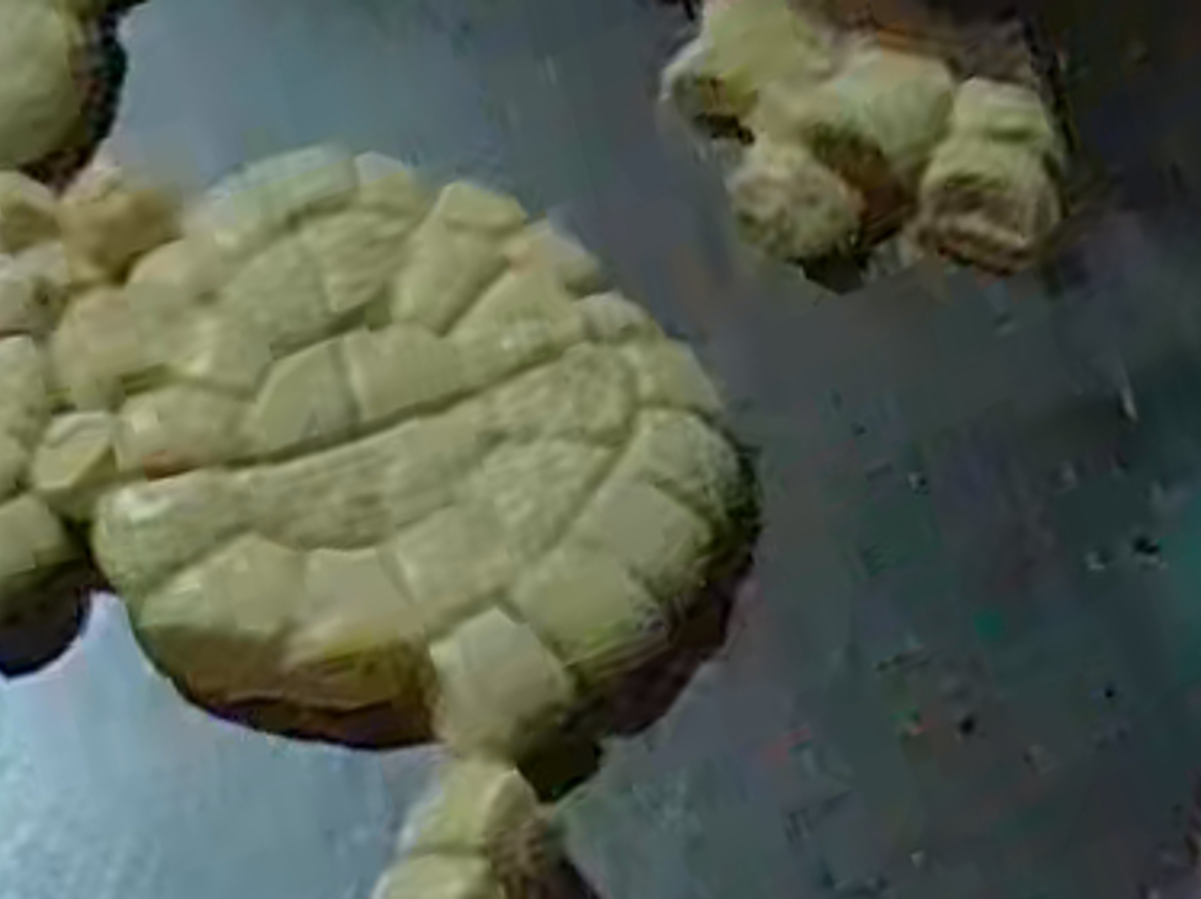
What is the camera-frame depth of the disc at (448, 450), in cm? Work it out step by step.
Edge pixels: (51, 463), (748, 463)
True size parallel to the image plane ≈ 22.1 cm
Size in the image = 748 − 51 = 697 px
Focal length ≈ 2060 px
Depth = focal length × true size ÷ size in the image = 2060 × 22.1 ÷ 697 = 65.3 cm
